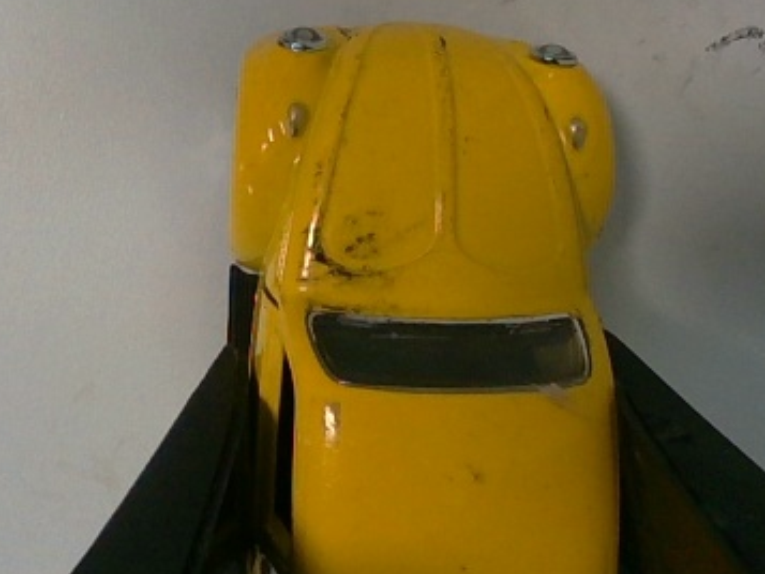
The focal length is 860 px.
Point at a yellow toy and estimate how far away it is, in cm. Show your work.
Location: (425, 168)
Edge pixels: (251, 352), (606, 348)
Size in pixels = √((606 − 251)² + (352 − 348)²) = 355 px
Physical size ≈ 3.5 cm
Distance = focal length × physical size / size in pixels = 860 × 3.5 / 355 = 8.5 cm
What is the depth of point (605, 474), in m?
0.079
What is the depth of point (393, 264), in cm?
8.4
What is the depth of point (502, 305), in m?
0.084
